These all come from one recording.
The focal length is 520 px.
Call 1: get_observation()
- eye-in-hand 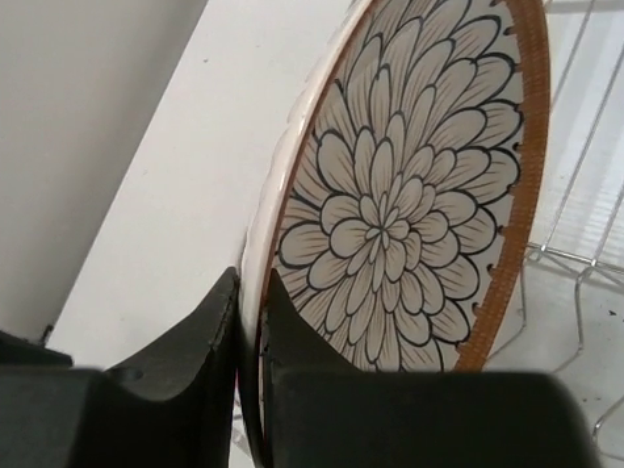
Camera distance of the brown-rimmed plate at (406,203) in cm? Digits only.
21.6
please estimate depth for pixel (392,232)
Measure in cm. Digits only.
21.6
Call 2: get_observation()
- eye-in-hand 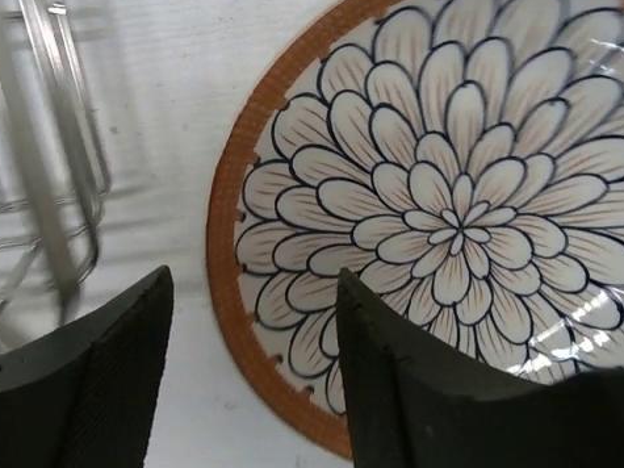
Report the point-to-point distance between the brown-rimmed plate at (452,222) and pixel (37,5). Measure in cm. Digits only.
18.3
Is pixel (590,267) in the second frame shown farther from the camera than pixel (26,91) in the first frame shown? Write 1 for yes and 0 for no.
0
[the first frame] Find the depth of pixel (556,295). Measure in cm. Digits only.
34.8
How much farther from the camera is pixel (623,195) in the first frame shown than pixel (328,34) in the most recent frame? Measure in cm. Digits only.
17.3
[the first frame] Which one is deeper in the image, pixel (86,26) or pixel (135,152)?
pixel (135,152)
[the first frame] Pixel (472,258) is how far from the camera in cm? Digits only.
24.4
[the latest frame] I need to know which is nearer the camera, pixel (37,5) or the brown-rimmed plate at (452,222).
pixel (37,5)
